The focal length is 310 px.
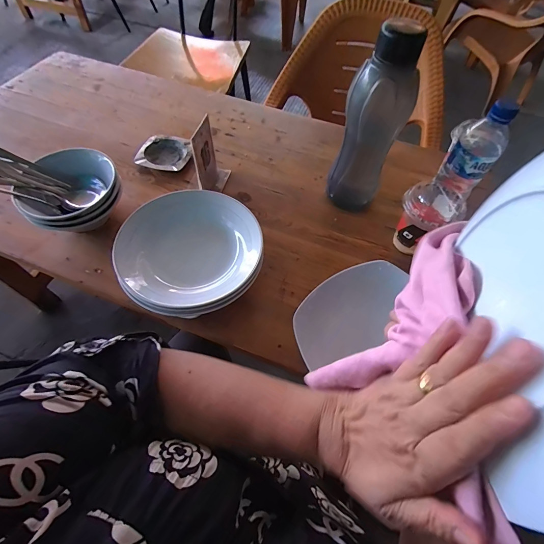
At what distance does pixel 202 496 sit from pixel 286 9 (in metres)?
2.45

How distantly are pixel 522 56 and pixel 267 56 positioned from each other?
140.1 cm

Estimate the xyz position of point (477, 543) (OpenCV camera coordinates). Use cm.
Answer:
(10.8, 14.3, 16.3)

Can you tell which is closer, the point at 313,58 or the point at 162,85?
the point at 162,85

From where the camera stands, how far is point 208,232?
50.5cm

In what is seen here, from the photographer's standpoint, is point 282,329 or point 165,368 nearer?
point 165,368

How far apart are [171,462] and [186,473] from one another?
14 millimetres

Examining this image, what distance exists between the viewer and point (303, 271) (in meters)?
0.54

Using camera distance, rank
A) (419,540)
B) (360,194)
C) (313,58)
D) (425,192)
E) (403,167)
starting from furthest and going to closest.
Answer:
(313,58) > (403,167) > (360,194) > (425,192) > (419,540)

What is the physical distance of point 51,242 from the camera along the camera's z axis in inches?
21.10

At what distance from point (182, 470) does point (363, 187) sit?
0.50 m

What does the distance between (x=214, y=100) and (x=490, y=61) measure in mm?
1637

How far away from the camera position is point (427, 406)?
0.20 m

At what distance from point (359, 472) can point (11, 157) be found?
65.2 cm

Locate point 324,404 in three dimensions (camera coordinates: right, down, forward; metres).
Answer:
(0.044, 0.110, 0.258)

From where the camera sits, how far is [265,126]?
2.429 ft

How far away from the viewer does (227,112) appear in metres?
0.76

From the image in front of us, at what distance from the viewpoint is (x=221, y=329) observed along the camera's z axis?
500 mm

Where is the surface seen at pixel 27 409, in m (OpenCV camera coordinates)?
(-0.168, 0.095, 0.214)

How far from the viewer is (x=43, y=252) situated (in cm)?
52.8

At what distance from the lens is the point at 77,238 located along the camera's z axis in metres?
0.56

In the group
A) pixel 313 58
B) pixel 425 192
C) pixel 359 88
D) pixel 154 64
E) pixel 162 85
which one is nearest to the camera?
pixel 359 88
